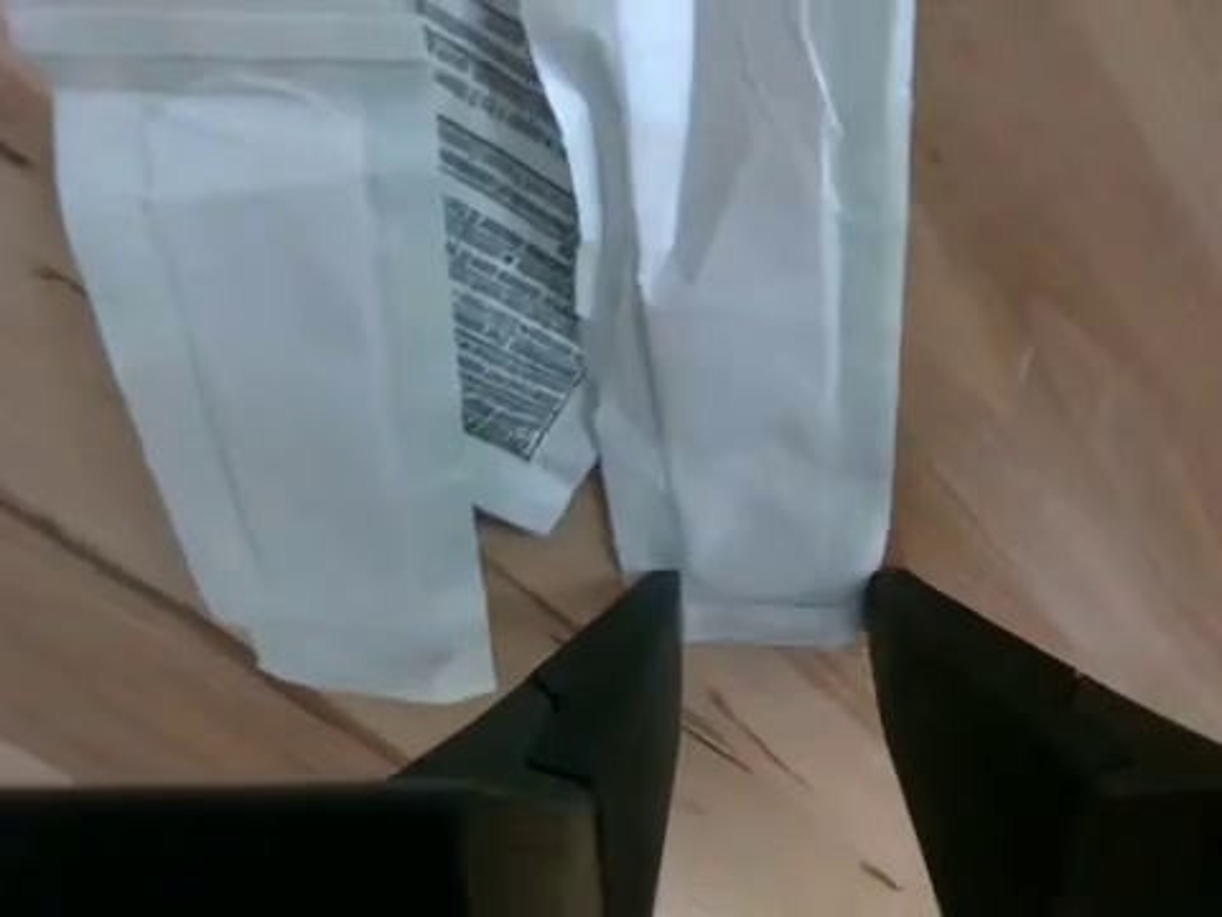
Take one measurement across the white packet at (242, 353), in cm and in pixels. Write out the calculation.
True size ≈ 3.1 cm
Edge pixels: (113, 367), (450, 331)
Size in the image = √((450 - 113)² + (367 - 331)²) = 339 px
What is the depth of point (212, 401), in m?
0.079
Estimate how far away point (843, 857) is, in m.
0.130
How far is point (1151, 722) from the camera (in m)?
0.065
